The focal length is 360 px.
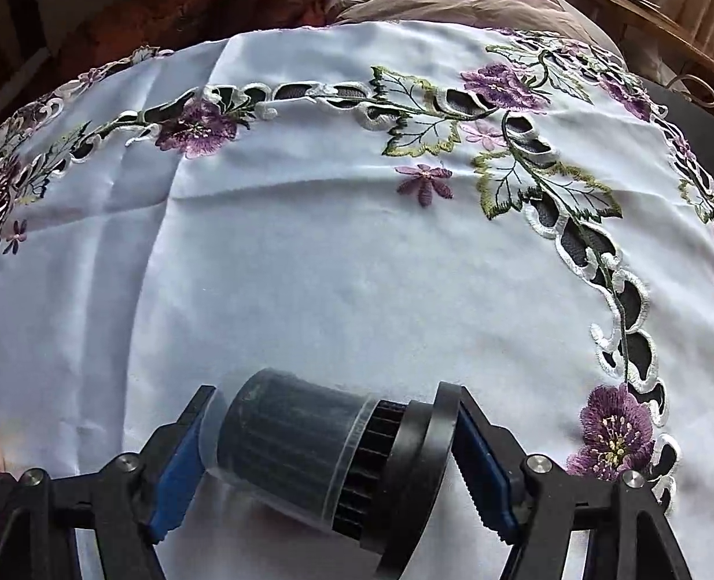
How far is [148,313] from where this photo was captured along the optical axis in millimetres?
136

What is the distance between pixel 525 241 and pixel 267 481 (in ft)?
0.475

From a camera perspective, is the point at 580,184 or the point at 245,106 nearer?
the point at 580,184

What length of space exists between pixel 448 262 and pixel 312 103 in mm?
130

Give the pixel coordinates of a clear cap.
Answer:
[300, 457]

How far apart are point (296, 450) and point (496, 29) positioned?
395 mm

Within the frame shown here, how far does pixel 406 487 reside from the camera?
7.2 centimetres

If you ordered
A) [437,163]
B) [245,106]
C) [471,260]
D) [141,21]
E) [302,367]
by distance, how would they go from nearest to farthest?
[302,367] → [471,260] → [437,163] → [245,106] → [141,21]

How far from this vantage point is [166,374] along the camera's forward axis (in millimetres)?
125

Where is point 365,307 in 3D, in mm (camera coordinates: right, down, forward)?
(3, 7, 140)

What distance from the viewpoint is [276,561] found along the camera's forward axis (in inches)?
3.72

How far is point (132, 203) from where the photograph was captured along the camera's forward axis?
0.164 metres

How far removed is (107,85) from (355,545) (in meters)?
0.397

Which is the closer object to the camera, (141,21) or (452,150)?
(452,150)

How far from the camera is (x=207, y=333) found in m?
0.134

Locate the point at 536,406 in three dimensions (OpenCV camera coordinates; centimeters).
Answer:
(7.0, 4.4, 12.0)

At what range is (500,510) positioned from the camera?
66 mm

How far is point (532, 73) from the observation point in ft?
0.719
